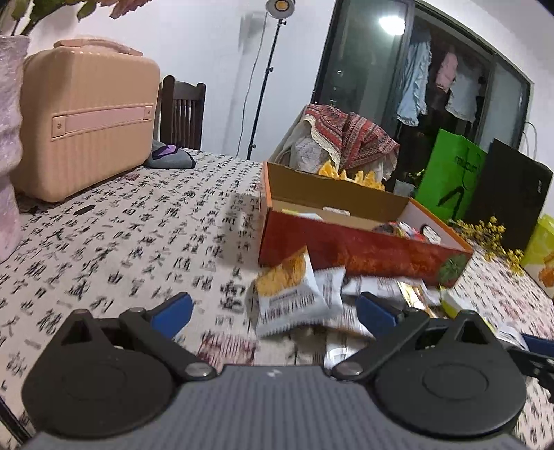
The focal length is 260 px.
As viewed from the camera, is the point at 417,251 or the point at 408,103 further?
the point at 408,103

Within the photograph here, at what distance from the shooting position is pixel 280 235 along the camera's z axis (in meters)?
0.275

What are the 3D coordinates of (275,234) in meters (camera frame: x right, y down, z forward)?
(0.000, 0.004, 0.274)

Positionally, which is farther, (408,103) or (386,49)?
(408,103)

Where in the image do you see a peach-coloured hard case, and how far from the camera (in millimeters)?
[83, 121], 278 millimeters

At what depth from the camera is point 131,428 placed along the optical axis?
34 millimetres

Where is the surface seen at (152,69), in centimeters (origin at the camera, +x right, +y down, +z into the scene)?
(-23.9, -31.6, 39.4)

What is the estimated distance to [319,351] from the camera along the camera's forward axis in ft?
0.658

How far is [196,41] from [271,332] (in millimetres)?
1150

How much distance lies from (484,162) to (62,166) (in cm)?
100.4

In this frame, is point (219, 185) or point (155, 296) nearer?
point (155, 296)

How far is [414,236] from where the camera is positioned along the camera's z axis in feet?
1.294

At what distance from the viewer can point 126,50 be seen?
32.4 centimetres

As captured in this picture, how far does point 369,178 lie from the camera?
636mm

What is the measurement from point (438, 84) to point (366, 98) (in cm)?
108.1

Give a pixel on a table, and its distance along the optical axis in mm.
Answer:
(114, 221), 297 mm

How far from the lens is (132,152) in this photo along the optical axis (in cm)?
43.4

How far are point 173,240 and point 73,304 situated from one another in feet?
0.484

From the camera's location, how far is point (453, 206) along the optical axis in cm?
64.4
